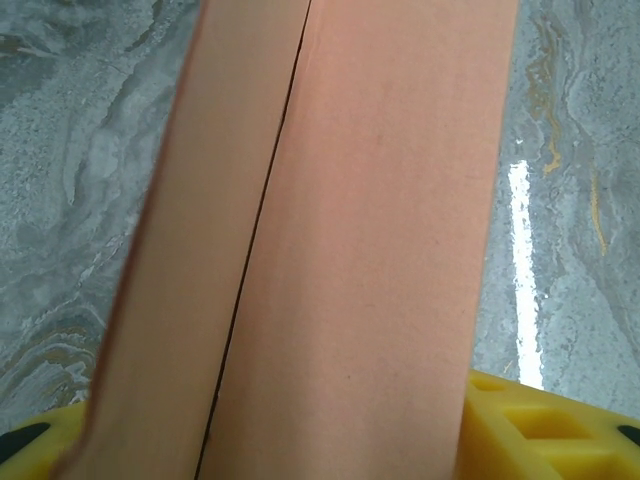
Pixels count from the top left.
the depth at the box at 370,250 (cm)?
6.6 cm
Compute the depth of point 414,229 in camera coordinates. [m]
0.067 m
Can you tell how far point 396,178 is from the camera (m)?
0.068 m
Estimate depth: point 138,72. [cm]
19.1 cm
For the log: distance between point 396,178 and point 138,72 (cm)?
17.6 cm
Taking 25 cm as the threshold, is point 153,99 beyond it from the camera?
Nope
